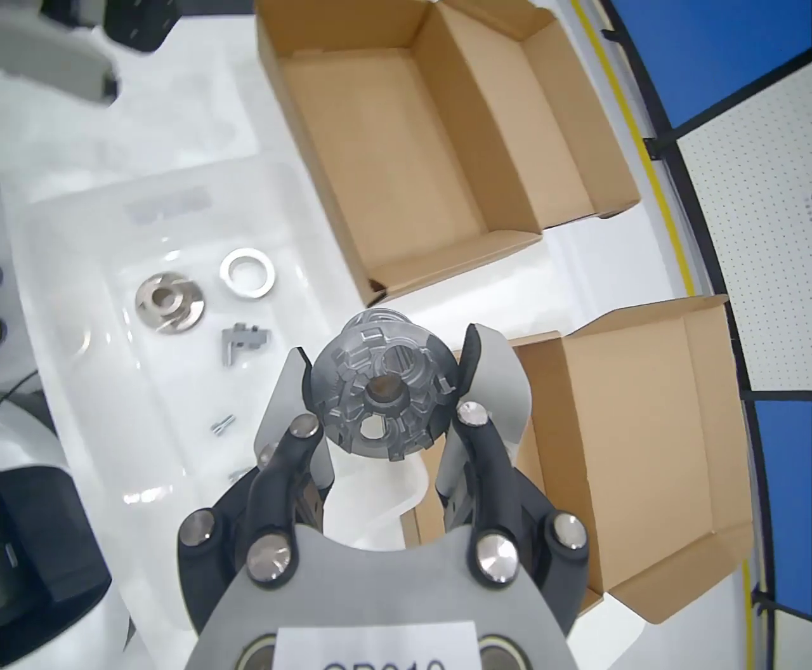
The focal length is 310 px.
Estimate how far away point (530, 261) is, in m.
0.418
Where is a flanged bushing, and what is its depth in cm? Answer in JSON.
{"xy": [170, 301], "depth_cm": 26.7}
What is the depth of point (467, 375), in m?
0.097
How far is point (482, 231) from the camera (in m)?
0.401
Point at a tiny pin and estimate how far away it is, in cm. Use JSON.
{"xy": [222, 424], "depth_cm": 27.8}
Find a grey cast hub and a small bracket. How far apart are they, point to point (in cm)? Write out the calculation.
Grey cast hub: at (380, 396), depth ≈ 11.2 cm
Small bracket: at (244, 343), depth ≈ 29.2 cm
Difference across the image ≈ 14.4 cm
Depth difference = 29.2 - 11.2 = 18.0 cm
Distance = sqrt(difference across the image^2 + depth difference^2) = sqrt(14.4^2 + 18.0^2) = 23.1 cm
